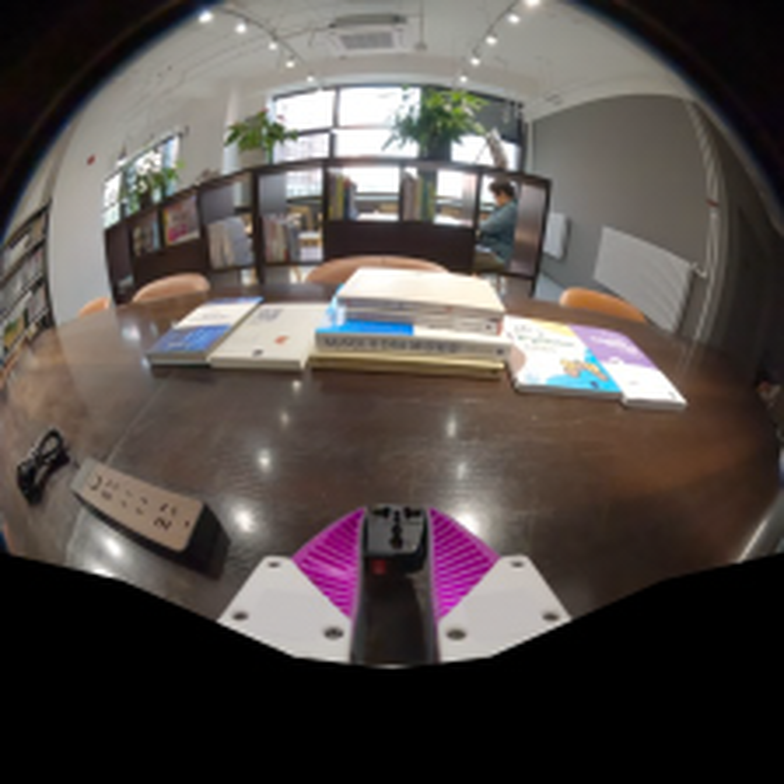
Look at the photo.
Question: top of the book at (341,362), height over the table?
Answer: 19 mm

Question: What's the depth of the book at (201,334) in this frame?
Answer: 450 mm

